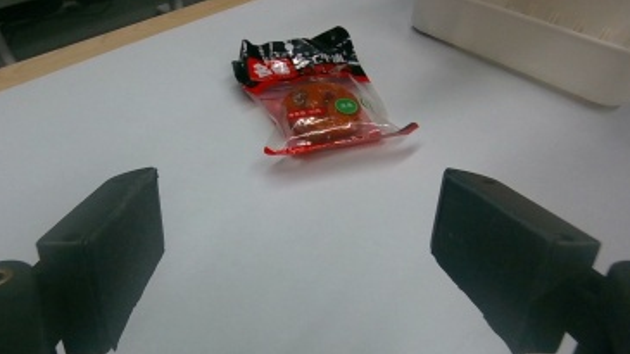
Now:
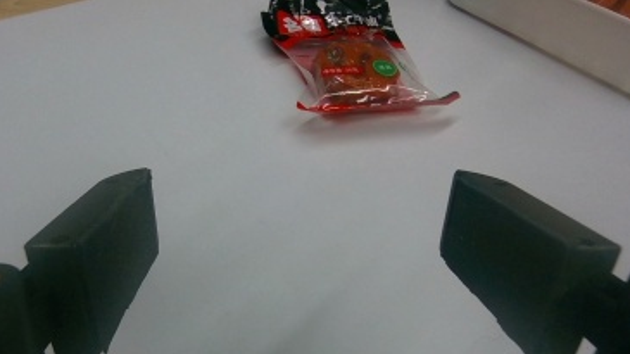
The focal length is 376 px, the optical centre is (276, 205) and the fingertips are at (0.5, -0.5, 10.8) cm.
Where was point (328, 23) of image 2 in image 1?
[296, 65]
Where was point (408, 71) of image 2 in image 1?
[370, 106]
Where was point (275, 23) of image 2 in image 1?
[245, 70]
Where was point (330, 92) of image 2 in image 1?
[295, 134]
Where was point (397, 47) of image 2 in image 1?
[362, 81]
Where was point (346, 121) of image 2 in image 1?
[313, 159]
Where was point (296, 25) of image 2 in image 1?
[265, 69]
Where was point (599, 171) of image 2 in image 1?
[561, 183]
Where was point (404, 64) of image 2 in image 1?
[366, 99]
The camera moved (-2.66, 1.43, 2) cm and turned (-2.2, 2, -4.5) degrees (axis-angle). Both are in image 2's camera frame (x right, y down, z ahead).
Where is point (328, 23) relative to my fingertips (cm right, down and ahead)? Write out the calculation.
Match in image 1: (296, 65)
Lens distortion: small
With the camera's turn undone = (296, 65) rotated by (2.2, -2, 4.5) degrees = (295, 50)
Parallax in x = 295 - 328 = -33 px
Pixels from centre = 295 - 276 = 19 px
Depth = (focal length * move right - pixels from centre * move ahead) / parallax = (376 * (-2.66) - 19 * 2) / (-33) = (-1000.16 - 38) / (-33) = -1038.16 / (-33) = 31.5 cm
Right of the camera: about 4.4 cm
Down from the camera: about -15.4 cm
Offset = (right, down, depth) - fingertips = (4.4, -15.4, 31.5) - (0.5, -0.5, 10.8) = (3.9, -14.9, 20.7) cm
If I closed now, would that point be between the fingertips? no
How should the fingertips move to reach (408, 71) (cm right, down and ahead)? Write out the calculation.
Match in image 1: (370, 106)
Lens distortion: small
With the camera's turn undone = (370, 106) rotated by (2.2, -2, 4.5) degrees = (365, 99)
Parallax in x = 365 - 408 = -43 px
Pixels from centre = 365 - 276 = 89 px
Depth = (focal length * move right - pixels from centre * move ahead) / parallax = (376 * (-2.66) - 89 * 2) / (-43) = (-1000.16 - 178) / (-43) = -1178.16 / (-43) = 27.4 cm
Right of the camera = (x - centre x) * depth / focal length = (408 - 276) * 27.4 / 376 = 9.6 cm
Down from the camera = (y - centre y) * depth / focal length = (71 - 205) * 27.4 / 376 = -9.8 cm
Offset = (right, down, depth) - fingertips = (9.6, -9.8, 27.4) - (0.5, -0.5, 10.8) = (9.1, -9.3, 16.6) cm
If I closed now, would that point be between the fingertips? no
